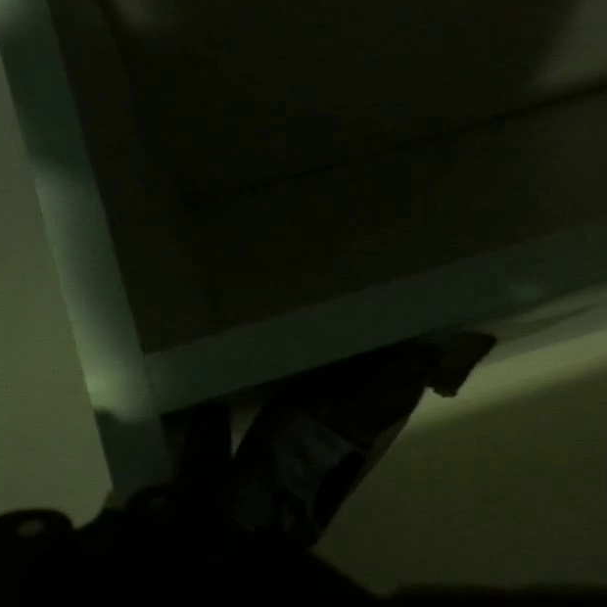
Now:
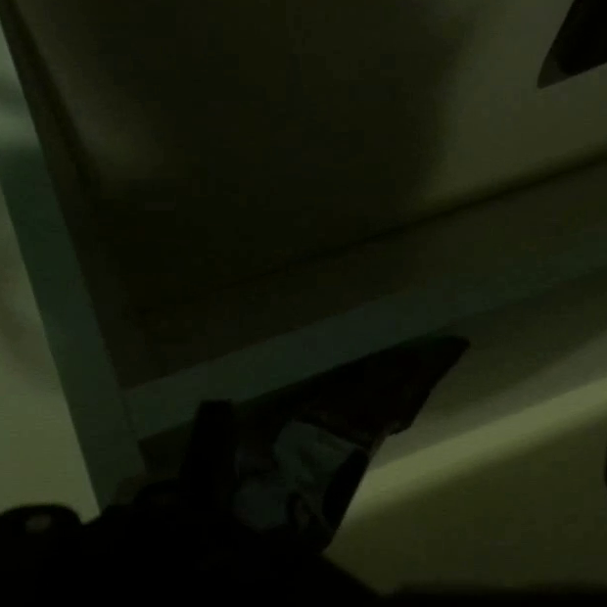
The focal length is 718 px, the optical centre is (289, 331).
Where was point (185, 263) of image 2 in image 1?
[236, 154]
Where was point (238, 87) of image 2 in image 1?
out of view
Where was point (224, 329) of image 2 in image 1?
[275, 226]
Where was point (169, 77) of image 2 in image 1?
out of view
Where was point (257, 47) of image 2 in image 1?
out of view
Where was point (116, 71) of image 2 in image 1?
out of view
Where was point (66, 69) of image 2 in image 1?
out of view
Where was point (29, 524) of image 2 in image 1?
on the gripper
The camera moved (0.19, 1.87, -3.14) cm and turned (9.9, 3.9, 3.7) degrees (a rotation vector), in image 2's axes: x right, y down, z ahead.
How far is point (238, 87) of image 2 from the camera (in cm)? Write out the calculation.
Match in image 1: out of view, so can't triangulate
Estimated depth: about 36.9 cm
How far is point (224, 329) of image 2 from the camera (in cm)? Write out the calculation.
Match in image 1: (275, 226)
Lens distortion: small
With the camera's turn undone = (275, 226) rotated by (-9.9, -3.9, -3.7) degrees = (224, 353)
Shift in y = 353 - 329 = 24 px
Pixels from centre = 353 - 331 = 22 px
Depth = (focal length * move down - pixels from centre * move ahead) / shift = (718 * 1.87 - 22 * (-3.14)) / 24 = (1342.66 - (-69.08)) / 24 = 1411.74 / 24 = 58.8 cm
